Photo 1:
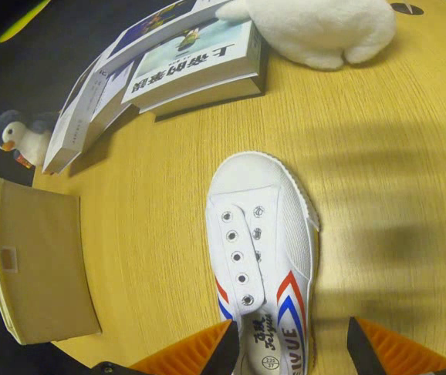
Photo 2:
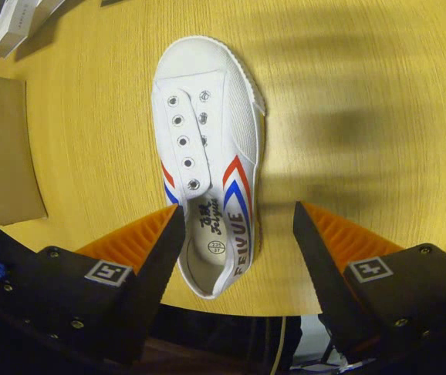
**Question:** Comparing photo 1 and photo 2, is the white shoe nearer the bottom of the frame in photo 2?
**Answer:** No

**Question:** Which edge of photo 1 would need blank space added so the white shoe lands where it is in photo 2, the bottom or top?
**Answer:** Bottom

